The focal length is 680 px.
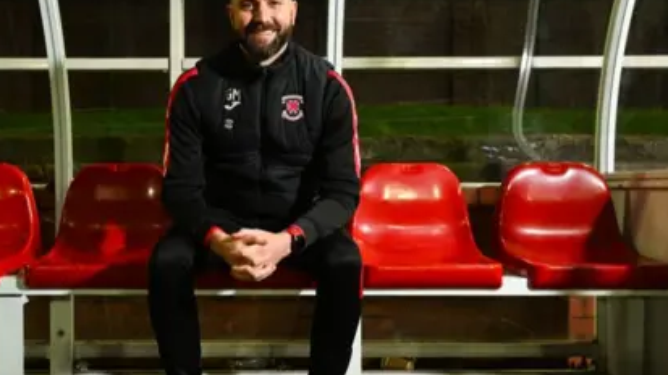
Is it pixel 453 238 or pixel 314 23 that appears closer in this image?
pixel 453 238

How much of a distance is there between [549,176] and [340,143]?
113 cm

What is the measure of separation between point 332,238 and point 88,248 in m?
1.17

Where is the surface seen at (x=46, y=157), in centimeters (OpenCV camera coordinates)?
(-216, -23, 495)

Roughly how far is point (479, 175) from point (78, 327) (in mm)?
2606

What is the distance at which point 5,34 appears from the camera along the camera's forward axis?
6.31m

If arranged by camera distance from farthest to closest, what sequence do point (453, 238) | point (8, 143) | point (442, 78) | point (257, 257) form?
point (442, 78), point (8, 143), point (453, 238), point (257, 257)

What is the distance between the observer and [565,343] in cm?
343

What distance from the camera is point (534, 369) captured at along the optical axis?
346cm

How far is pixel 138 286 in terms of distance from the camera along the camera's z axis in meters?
2.50

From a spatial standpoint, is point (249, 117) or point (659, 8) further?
point (659, 8)

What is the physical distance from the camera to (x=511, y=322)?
164 inches

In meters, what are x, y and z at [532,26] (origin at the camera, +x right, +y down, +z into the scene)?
(1.10, -0.89, 3.94)

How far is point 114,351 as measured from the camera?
3248mm

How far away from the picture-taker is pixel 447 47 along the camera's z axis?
5871mm

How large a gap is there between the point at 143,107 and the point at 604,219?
4.11 metres

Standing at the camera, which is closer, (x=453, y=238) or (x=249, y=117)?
(x=249, y=117)

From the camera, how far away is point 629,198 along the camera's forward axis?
3.15 meters

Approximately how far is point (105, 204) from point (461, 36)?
12.7ft

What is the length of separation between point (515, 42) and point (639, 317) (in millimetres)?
3553

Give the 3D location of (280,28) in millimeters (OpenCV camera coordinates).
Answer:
(-197, -579, 2495)

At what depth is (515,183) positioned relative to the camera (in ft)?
10.3

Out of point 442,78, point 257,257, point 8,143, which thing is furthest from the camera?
point 442,78
